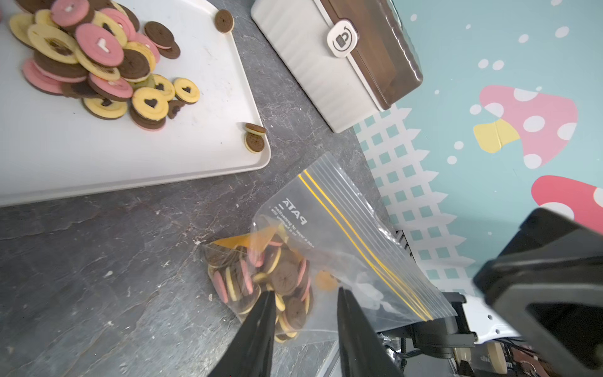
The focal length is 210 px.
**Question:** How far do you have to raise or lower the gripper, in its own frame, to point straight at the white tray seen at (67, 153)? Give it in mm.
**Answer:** up: 29 mm

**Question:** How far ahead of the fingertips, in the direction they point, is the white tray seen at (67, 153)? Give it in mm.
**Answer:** about 104 mm

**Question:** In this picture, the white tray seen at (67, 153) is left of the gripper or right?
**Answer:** left

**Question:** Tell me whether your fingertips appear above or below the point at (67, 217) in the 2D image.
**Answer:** below

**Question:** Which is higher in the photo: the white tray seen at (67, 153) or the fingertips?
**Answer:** the white tray seen at (67, 153)

